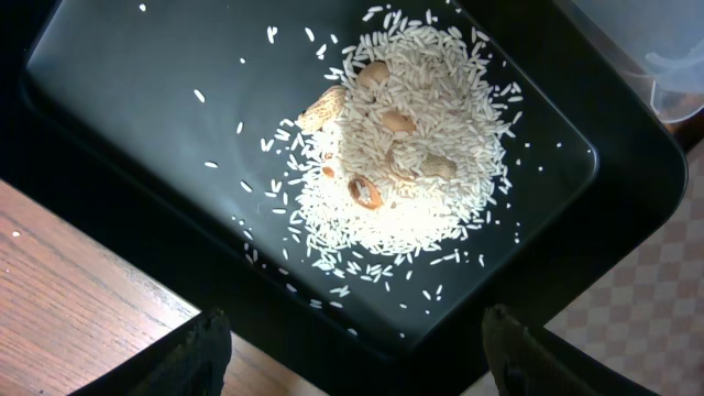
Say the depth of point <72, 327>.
8.3 in

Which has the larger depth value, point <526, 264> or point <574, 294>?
point <526, 264>

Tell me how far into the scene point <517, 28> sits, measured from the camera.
5.9 in

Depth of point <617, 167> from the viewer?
6.8 in

